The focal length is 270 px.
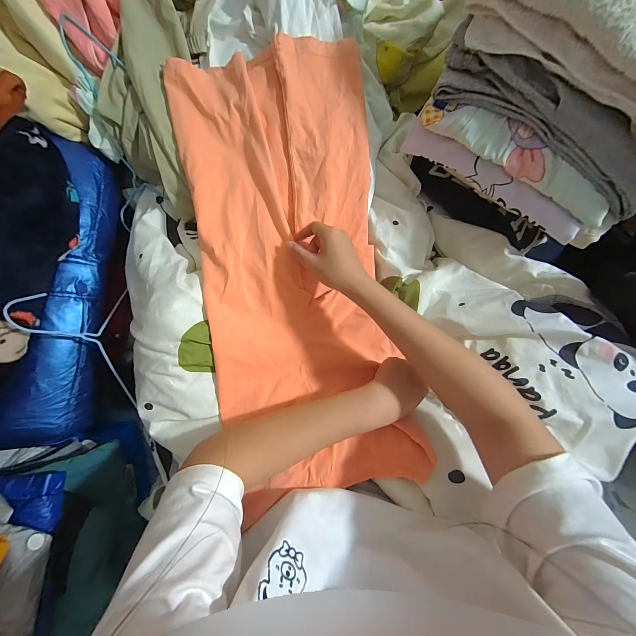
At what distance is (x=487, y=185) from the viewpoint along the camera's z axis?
0.370 meters

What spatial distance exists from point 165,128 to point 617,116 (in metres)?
0.554

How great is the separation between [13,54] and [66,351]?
0.464 m

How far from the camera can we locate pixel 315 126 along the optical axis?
401 millimetres

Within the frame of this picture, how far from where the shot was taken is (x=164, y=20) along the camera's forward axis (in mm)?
391

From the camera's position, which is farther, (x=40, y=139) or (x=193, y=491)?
(x=40, y=139)

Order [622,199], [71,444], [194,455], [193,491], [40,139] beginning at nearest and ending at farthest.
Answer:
[193,491] < [194,455] < [622,199] < [40,139] < [71,444]

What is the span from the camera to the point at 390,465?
347mm

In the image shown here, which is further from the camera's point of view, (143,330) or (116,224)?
(116,224)

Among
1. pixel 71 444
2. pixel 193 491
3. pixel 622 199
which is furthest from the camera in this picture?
pixel 71 444

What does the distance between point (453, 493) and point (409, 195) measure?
0.442 m

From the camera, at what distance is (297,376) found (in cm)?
39.7

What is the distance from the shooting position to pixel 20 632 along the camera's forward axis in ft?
0.908

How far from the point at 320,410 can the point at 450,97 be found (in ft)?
1.401

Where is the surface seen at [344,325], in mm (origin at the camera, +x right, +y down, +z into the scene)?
(42, 11, 434)

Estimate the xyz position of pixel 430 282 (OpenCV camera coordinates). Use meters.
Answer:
(0.177, -0.057, 0.433)

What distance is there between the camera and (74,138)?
1.456 feet

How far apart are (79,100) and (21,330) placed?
34.6cm

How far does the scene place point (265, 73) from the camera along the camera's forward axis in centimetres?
39.8

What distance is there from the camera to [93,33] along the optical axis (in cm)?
39.8

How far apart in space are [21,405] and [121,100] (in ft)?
1.500

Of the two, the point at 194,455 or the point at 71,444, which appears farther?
the point at 71,444

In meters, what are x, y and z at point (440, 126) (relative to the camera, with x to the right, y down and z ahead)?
(0.161, -0.253, 0.361)
